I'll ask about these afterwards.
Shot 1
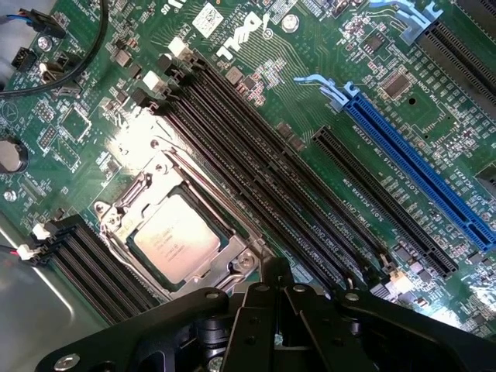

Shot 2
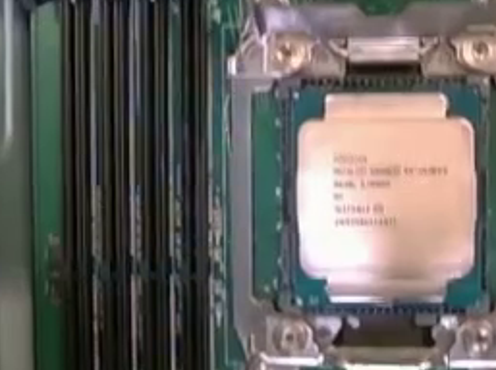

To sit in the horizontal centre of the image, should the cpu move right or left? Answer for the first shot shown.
right
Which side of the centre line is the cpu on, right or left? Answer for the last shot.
right
